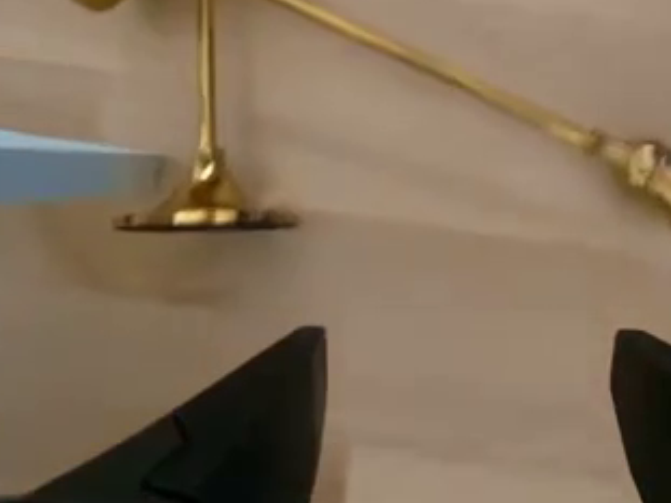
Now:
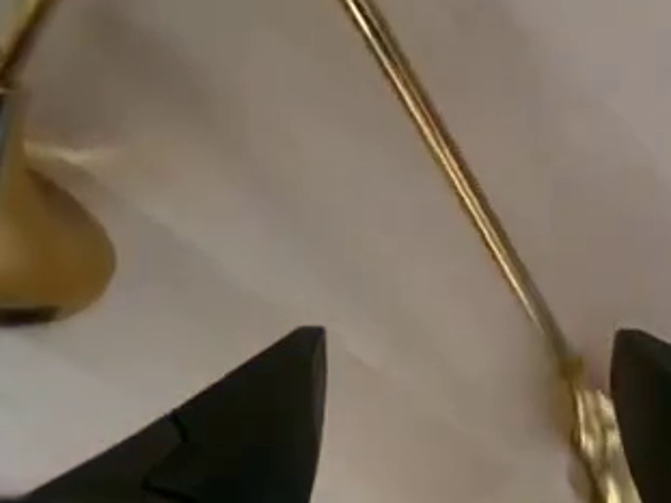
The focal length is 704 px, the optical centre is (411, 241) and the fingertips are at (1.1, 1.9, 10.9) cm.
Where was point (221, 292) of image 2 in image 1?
[377, 230]
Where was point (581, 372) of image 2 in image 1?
[602, 142]
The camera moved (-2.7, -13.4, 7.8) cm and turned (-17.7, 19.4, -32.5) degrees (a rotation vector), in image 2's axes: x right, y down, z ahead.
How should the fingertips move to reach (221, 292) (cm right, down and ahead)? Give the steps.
Match in image 1: (377, 230)
Lens distortion: small
Without the rotation = (377, 230) rotated by (17.7, -19.4, 32.5) degrees = (207, -87)
Disparity in y = -87 − 292 = -379 px
Pixels from centre = -87 − 241 = -328 px
Depth = (focal length × move down − pixels from centre × move ahead) / disparity = (704 × (-13.4) − (-328) × 7.8) / (-379) = (-9433.6 − (-2558.4)) / (-379) = -6875.2 / (-379) = 18.1 cm
Right of the camera = (x − centre x) × depth / focal length = (221 − 411) × 18.1 / 704 = -4.9 cm
Down from the camera = (y − centre y) × depth / focal length = (292 − 241) × 18.1 / 704 = 1.3 cm
Offset = (right, down, depth) − fingertips = (-4.9, 1.3, 18.1) − (1.1, 1.9, 10.9) = (-6.0, -0.6, 7.2) cm
Is that point where the fingertips would close? no
